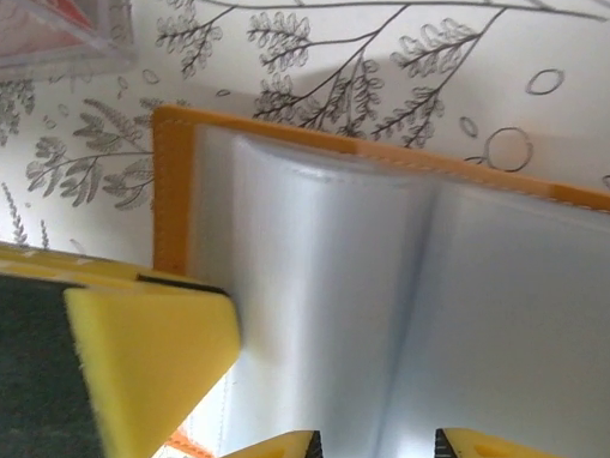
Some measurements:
[request] Looking at the gripper, is the thin red credit card at (61, 5) off to its left or its right?
[reply] Should be left.
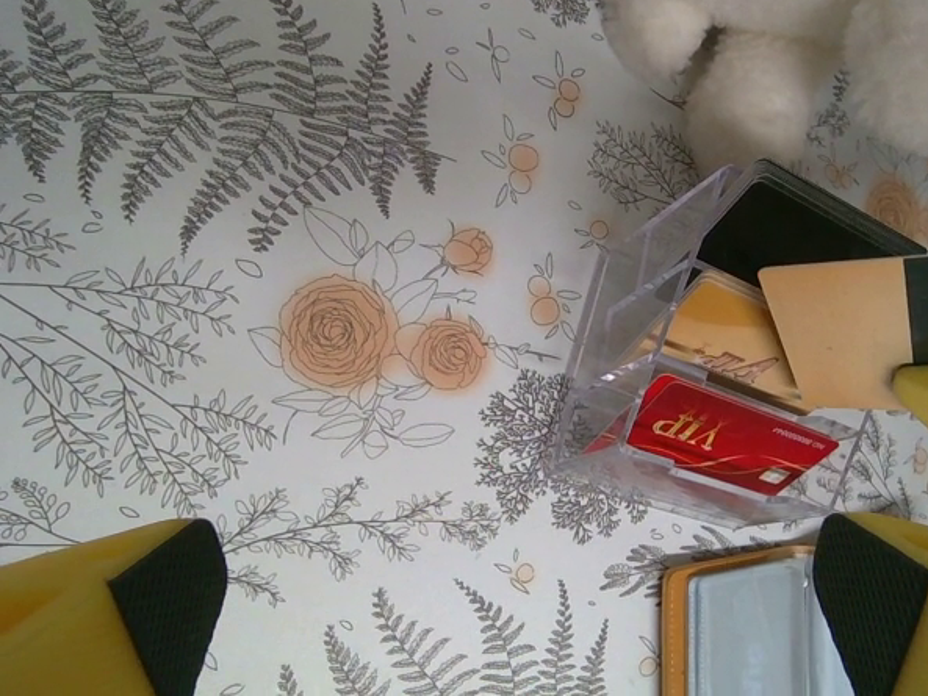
[request] Looking at the gripper, is the tan credit card at (858, 321) off to its left or its right?
[reply] Should be right.
